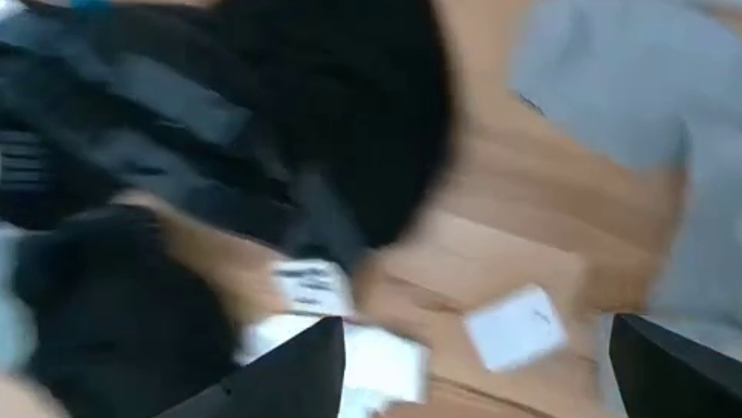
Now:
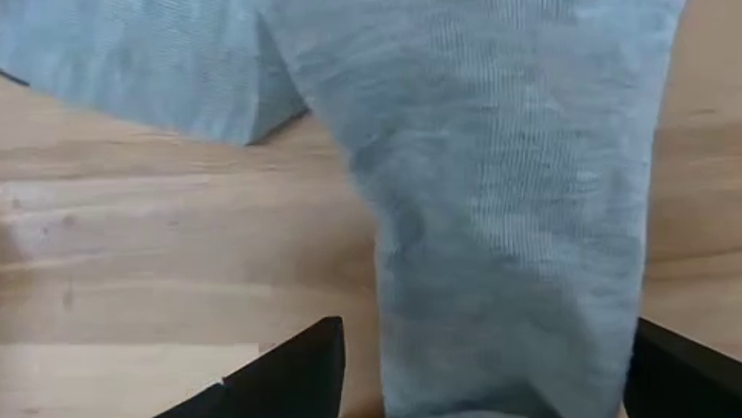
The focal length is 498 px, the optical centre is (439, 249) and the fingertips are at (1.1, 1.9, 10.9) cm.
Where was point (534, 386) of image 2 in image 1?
[735, 313]
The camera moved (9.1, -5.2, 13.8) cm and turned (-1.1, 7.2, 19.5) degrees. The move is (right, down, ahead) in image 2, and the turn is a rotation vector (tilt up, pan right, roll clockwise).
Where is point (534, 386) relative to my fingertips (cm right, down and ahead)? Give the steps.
Match in image 1: (735, 313)
Lens distortion: small
Without the rotation = (735, 313) rotated by (1.1, -7.2, -19.5) degrees = (659, 214)
Parallax in y = 214 - 386 = -172 px
Pixels from centre = 214 - 249 = -35 px
Depth = (focal length × move down - pixels from centre × move ahead) / parallax = (498 × (-5.2) - (-35) × 13.8) / (-172) = (-2589.6 - (-483)) / (-172) = -2106.6 / (-172) = 12.2 cm
Right of the camera = (x - centre x) × depth / focal length = (534 - 439) × 12.2 / 498 = 2.3 cm
Down from the camera = (y - centre y) × depth / focal length = (386 - 249) × 12.2 / 498 = 3.4 cm
From the fingertips = (right, down, depth) - fingertips = (2.3, 3.4, 12.2) - (1.1, 1.9, 10.9) = (1.2, 1.5, 1.3) cm
Between the fingers? no
